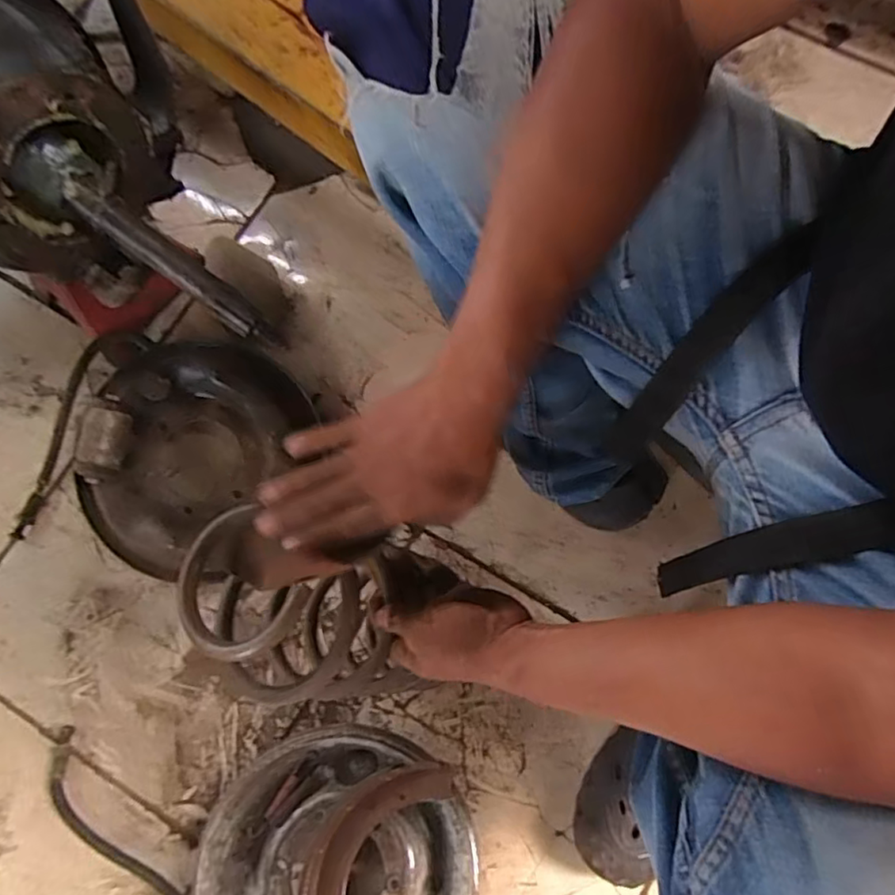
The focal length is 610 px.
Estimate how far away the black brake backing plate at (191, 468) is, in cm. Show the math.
Endpoints: (269, 357), (96, 536)
Real size ≈ 28.0 cm
Size in pixels = √((269 − 96)² + (536 − 357)²) = 249 px
Distance = focal length × real size / size in pixels = 610 × 28.0 / 249 = 68.6 cm
